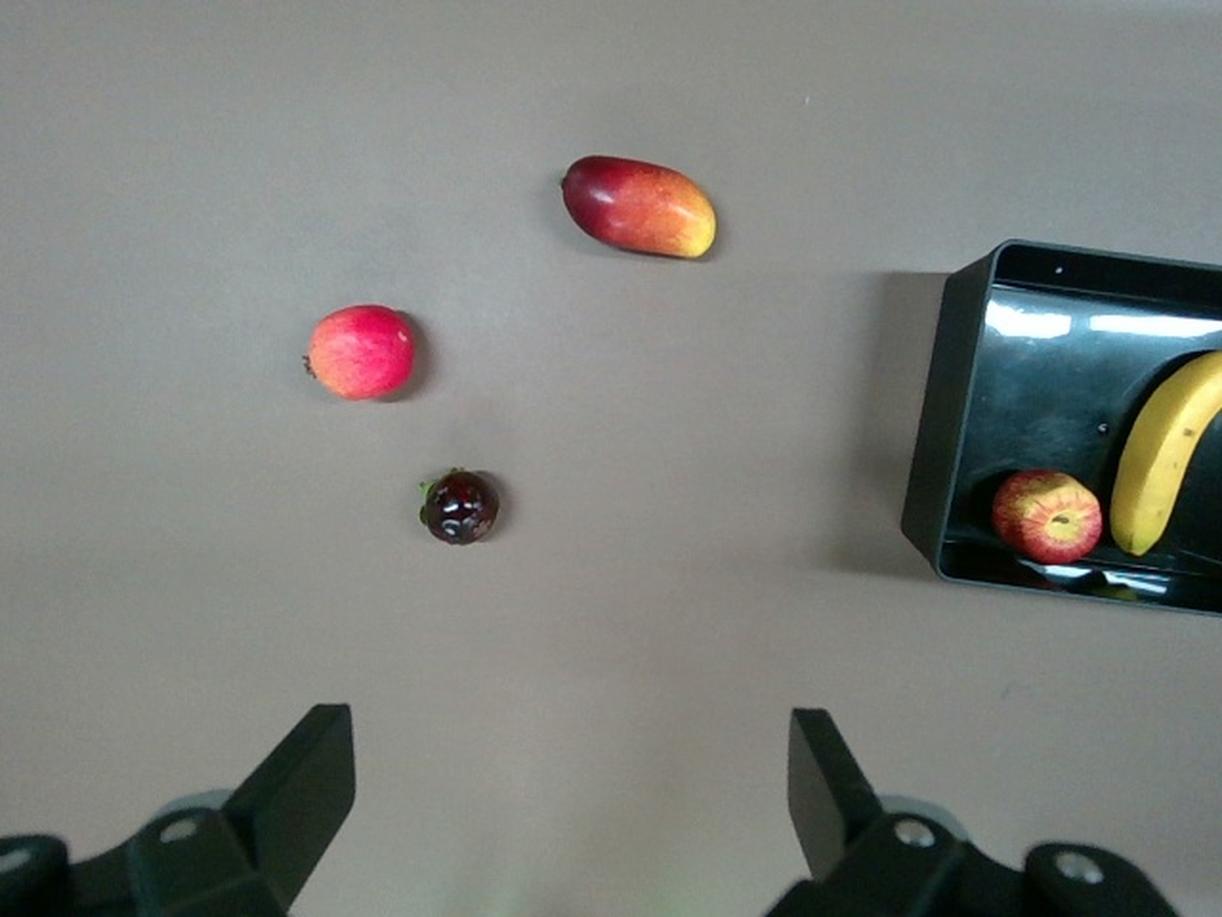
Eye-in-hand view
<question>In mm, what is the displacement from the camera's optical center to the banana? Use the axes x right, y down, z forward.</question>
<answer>(428, -9, 574)</answer>
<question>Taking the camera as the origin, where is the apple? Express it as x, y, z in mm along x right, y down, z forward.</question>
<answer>(327, 38, 557)</answer>
